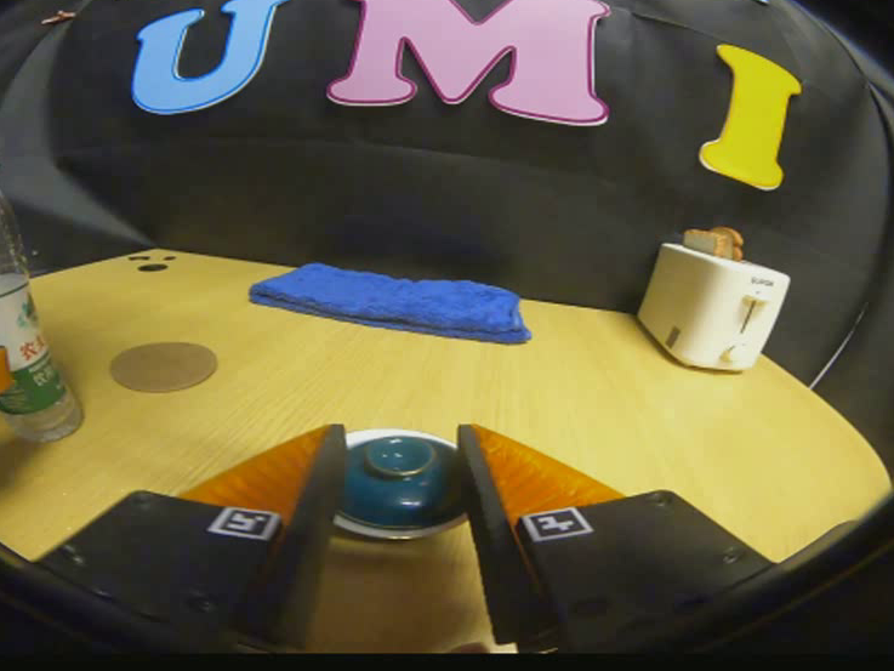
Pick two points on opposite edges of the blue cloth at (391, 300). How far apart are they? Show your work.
Actual span ≈ 33.8 cm
Edge pixels: (254, 284), (519, 316)
Span in the image = √((519 - 254)² + (316 - 284)²) = 267 px
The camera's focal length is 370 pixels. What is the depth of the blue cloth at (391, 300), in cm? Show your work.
Depth = focal length · actual span / span in the image = 370 · 33.8 / 267 = 46.8 cm
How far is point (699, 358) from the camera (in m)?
0.336
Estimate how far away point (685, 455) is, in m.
0.206
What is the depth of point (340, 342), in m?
0.369
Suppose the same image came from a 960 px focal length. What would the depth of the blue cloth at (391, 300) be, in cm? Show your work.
Depth = focal length · actual span / span in the image = 960 · 33.8 / 267 = 121.5 cm
